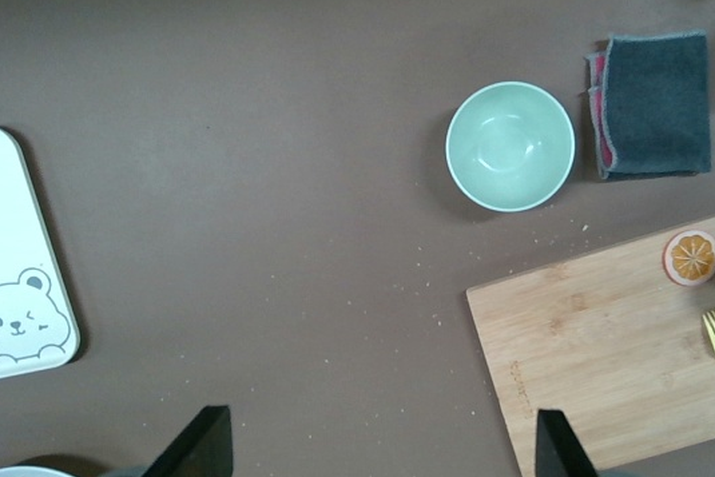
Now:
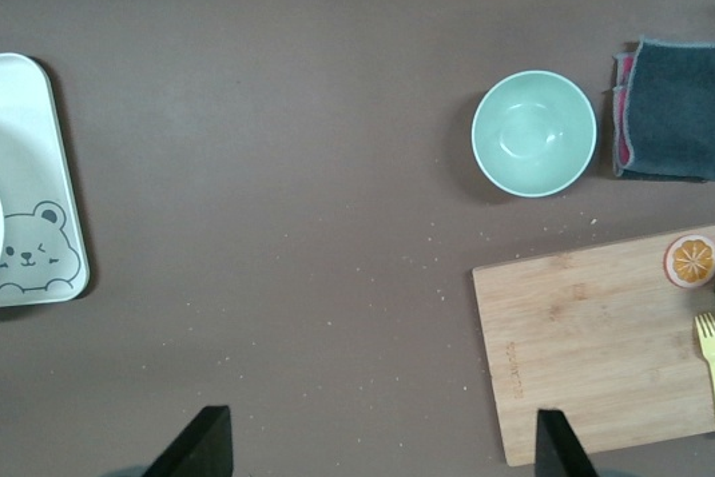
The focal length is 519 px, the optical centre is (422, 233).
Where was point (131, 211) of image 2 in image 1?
[115, 269]
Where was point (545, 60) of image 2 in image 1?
[516, 69]
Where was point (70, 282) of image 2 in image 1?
[61, 347]
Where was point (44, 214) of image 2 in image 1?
[29, 281]
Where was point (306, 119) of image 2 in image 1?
[280, 157]
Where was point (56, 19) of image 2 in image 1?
[21, 86]
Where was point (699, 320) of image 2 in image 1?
[707, 317]
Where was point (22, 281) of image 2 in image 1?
[14, 351]
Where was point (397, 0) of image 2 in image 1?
[358, 27]
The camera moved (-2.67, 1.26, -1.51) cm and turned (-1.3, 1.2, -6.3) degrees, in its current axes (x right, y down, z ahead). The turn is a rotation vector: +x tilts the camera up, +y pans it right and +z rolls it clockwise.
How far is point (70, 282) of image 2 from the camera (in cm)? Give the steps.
Match in image 1: (61, 347)
Lens distortion: small
Corrected for the turn = (61, 347) rotated by (1.3, -1.2, 6.3) degrees = (36, 295)
Disparity in x = 36 − 70 = -34 px
Pixels from centre = 36 − 422 = -386 px
Depth = (focal length × move right − pixels from centre × move ahead) / disparity = (519 × (-2.67) − (-386) × (-1.51)) / (-34) = (-1385.73 − 582.86) / (-34) = -1968.59 / (-34) = 57.9 cm
